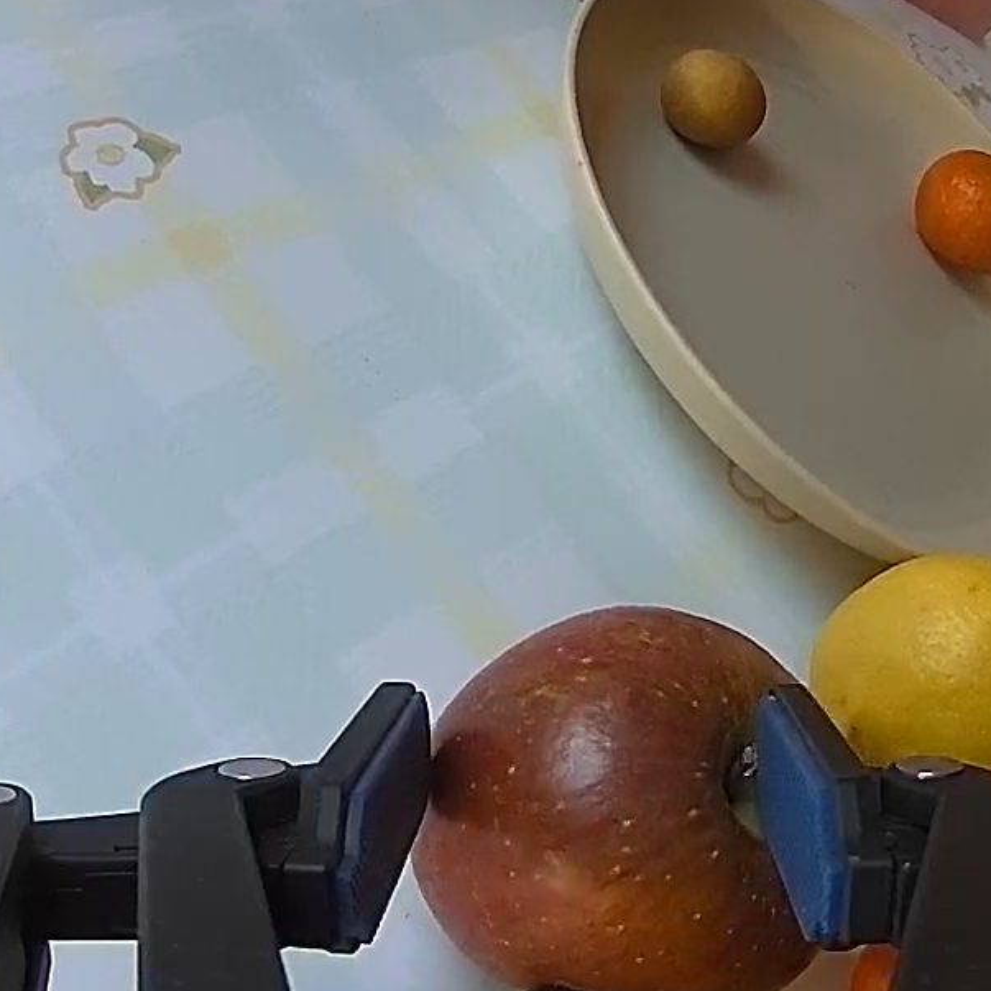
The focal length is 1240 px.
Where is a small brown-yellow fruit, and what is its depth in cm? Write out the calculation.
Location: (715, 101)
Endpoints: (661, 99), (765, 99)
Apparent size = 765 - 661 = 104 px
True size: about 2.7 cm
Distance from the camera = focal length * true size / apparent size = 1240 * 2.7 / 104 = 32.2 cm
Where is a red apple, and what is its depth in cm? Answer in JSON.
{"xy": [589, 850], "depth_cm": 14.4}
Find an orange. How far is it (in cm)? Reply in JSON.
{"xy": [972, 204], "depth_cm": 35.0}
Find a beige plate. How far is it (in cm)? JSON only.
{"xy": [917, 405], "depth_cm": 32.1}
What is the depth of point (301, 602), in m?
0.20
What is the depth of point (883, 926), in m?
0.11
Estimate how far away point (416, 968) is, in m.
0.18
